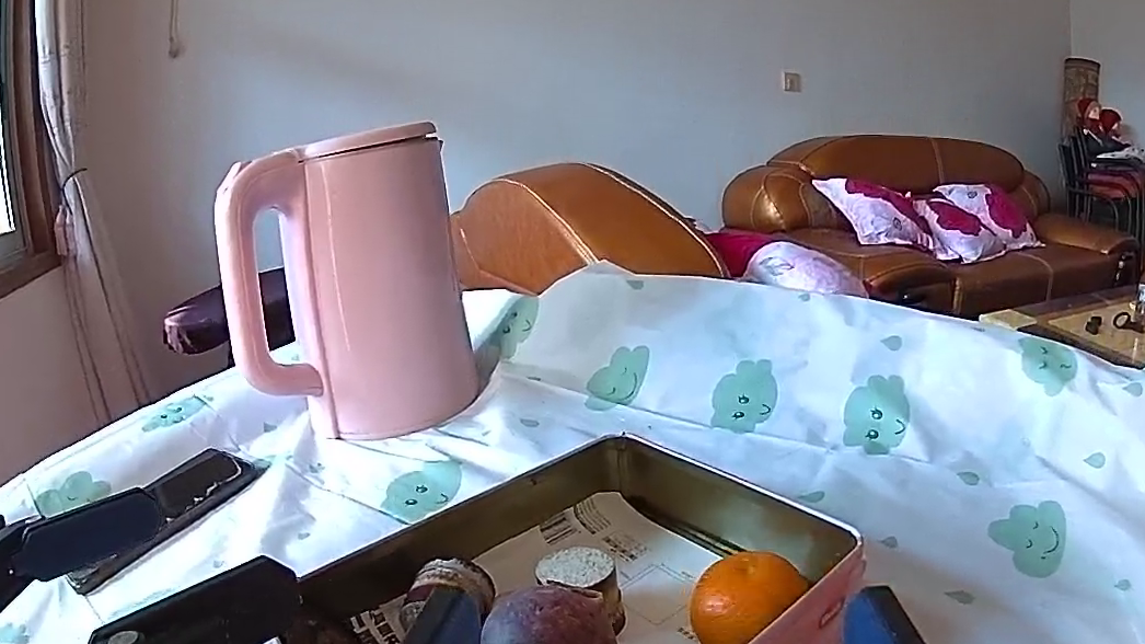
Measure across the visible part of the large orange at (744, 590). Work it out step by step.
True size ≈ 4.5 cm
Edges: (694, 634), (783, 558)
Size in pixels = √((783 - 694)² + (634 - 558)²) = 117 px
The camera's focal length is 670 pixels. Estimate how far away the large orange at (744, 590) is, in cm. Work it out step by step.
Distance from the camera = focal length × true size / size in pixels = 670 × 4.5 / 117 = 25.8 cm
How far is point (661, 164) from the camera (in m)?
2.583
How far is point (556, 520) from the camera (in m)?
0.330
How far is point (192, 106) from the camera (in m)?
1.683
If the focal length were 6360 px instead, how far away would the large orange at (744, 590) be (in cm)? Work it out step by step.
Distance from the camera = focal length × true size / size in pixels = 6360 × 4.5 / 117 = 244.6 cm
